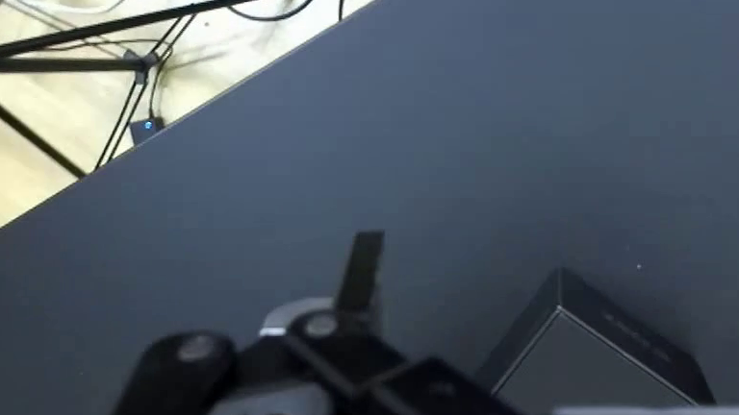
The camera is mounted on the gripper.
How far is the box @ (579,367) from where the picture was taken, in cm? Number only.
34.8
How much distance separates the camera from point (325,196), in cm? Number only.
44.7
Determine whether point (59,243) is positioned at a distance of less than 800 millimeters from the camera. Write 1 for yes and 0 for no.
1
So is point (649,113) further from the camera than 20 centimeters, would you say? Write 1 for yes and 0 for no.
1
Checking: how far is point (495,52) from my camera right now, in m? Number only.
0.401
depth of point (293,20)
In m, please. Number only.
1.211
